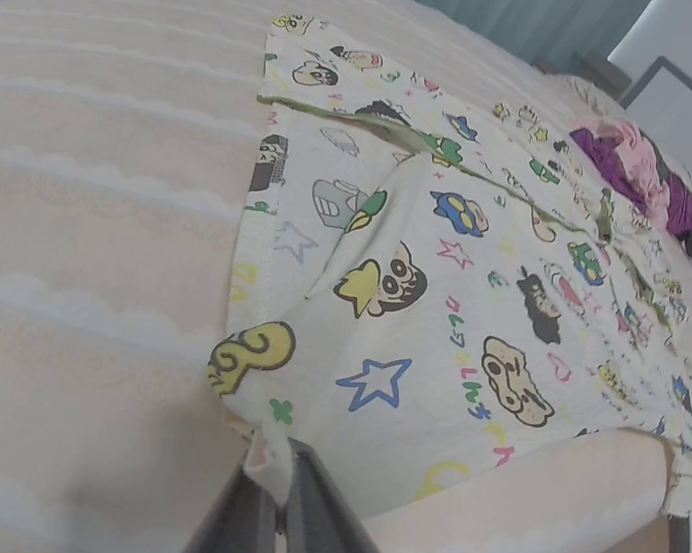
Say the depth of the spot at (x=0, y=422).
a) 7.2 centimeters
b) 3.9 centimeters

a

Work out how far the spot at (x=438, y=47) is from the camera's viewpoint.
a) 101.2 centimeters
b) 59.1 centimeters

b

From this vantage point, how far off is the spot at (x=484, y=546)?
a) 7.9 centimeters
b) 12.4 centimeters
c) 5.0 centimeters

b

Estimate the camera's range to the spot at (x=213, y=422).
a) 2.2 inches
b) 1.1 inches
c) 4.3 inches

c

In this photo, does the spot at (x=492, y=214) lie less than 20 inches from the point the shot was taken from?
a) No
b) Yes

b

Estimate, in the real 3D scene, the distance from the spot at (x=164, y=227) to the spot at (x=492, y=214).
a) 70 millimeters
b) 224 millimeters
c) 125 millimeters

b

